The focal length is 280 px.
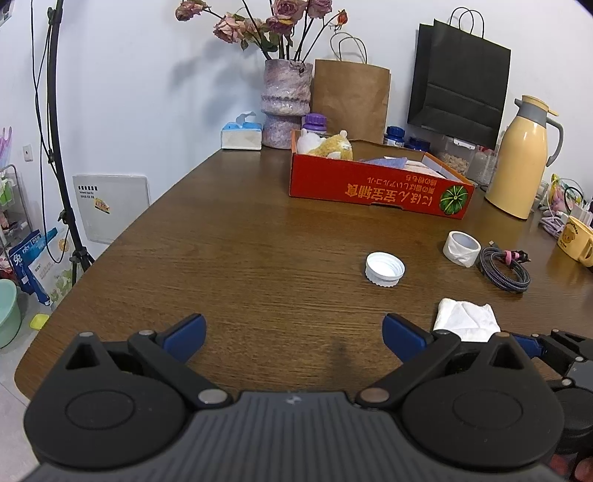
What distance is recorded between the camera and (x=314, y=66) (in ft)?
2.139

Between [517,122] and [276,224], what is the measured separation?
0.638 meters

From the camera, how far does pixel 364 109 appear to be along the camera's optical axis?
64.1cm

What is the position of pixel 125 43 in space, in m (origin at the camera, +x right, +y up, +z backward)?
(-0.565, 0.681, -0.604)

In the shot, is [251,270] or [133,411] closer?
[133,411]

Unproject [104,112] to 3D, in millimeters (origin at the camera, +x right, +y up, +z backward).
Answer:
(-687, 489, -737)

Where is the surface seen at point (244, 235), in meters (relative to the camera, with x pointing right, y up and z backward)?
(-0.058, 0.014, -0.319)

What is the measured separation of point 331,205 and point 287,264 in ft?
0.558

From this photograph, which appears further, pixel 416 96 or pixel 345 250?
pixel 416 96

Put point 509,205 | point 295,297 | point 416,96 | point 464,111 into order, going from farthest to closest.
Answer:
point 416,96
point 464,111
point 509,205
point 295,297

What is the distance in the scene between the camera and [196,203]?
377 mm

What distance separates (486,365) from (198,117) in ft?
2.931

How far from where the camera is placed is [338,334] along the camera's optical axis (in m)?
0.210

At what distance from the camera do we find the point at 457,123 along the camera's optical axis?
0.589 metres

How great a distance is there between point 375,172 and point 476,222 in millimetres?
240

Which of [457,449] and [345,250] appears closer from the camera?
[457,449]

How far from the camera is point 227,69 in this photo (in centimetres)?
67.1

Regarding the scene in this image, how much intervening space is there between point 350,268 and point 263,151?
46.2cm

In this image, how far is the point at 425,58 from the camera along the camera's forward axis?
54.1cm

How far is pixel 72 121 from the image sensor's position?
74.6 centimetres

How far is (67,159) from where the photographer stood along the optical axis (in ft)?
2.730

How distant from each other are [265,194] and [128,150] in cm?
72.4

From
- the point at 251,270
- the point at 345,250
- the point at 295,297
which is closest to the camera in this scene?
the point at 295,297
